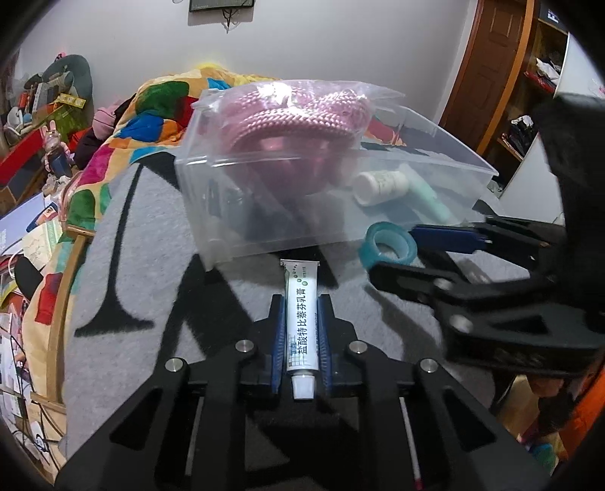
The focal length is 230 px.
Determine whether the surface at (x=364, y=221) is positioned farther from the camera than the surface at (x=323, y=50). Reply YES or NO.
NO

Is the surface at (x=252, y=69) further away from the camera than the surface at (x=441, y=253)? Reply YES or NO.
YES

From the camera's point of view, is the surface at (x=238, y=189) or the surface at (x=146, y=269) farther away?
The surface at (x=146, y=269)

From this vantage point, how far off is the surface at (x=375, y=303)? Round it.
Roughly 5 inches

